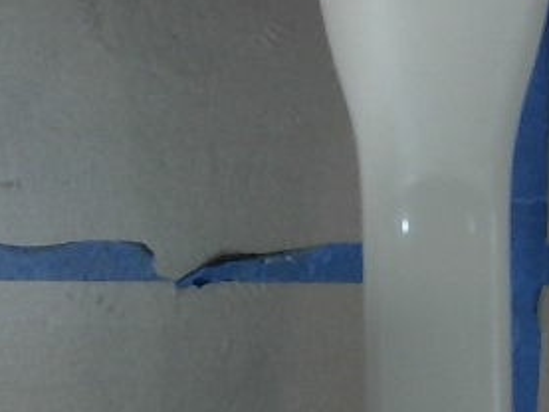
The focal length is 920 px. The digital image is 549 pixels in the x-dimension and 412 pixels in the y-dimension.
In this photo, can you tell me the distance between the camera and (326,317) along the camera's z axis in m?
0.21

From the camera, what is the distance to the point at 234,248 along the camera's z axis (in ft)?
0.69

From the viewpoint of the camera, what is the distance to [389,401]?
0.13 m

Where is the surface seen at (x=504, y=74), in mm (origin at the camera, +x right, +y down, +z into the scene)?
(32, -18, 125)

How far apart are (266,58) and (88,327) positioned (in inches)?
3.07

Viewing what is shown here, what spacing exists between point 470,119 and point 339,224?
0.272 ft

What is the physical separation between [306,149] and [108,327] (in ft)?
0.21

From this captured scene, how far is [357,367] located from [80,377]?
0.218 feet

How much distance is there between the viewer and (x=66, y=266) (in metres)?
0.22

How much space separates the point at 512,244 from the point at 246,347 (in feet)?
0.22

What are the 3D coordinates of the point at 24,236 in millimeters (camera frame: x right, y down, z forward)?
(-56, 7, 217)

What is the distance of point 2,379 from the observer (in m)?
0.23

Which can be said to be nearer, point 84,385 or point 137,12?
point 137,12

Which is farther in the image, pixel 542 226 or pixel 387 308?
pixel 542 226

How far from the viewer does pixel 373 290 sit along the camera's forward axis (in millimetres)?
133

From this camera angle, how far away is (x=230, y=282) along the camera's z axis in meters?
0.21

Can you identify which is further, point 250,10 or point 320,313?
point 320,313

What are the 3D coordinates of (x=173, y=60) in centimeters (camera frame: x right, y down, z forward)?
(-2.1, -3.1, 19.8)

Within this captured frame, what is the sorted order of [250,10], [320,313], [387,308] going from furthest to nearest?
1. [320,313]
2. [250,10]
3. [387,308]

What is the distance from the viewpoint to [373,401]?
13.5cm

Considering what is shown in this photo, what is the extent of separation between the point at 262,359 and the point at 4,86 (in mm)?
85

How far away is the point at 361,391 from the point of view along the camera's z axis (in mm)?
220

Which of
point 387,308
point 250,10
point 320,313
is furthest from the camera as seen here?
point 320,313
